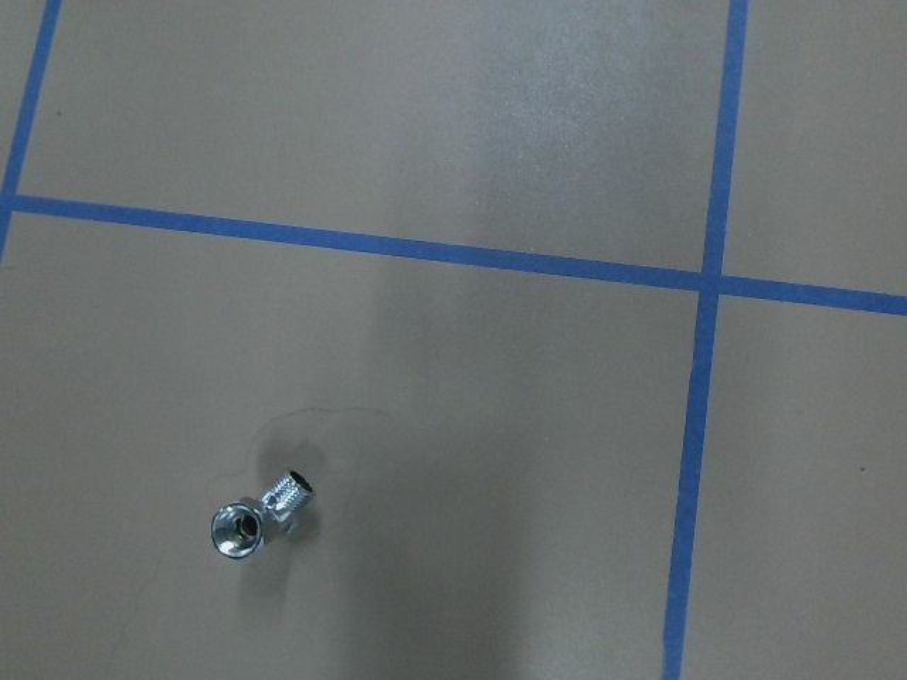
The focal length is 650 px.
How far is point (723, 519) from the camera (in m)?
0.326
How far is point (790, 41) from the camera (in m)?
0.352
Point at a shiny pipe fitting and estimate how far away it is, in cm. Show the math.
Pixel: (247, 523)
Edge pixels: (214, 543), (312, 489)
Span in pixels = sqrt((312 - 214)**2 + (543 - 489)**2) = 112 px
Physical span ~ 4.9 cm
Distance from the camera = focal length * physical span / span in pixels = 650 * 4.9 / 112 = 28.4 cm
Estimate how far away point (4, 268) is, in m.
0.378
